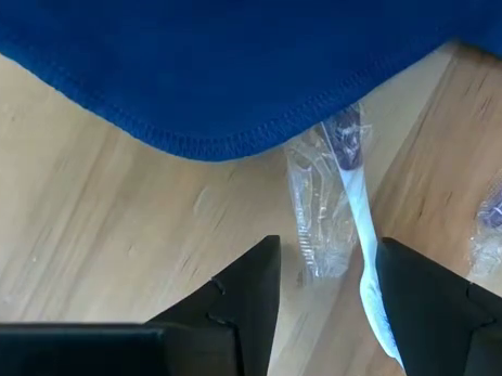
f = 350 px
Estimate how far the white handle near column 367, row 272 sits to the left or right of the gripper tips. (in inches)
0.5 right
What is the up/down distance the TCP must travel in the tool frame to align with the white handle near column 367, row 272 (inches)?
0.2 down
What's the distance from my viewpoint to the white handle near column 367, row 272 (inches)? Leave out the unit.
4.3
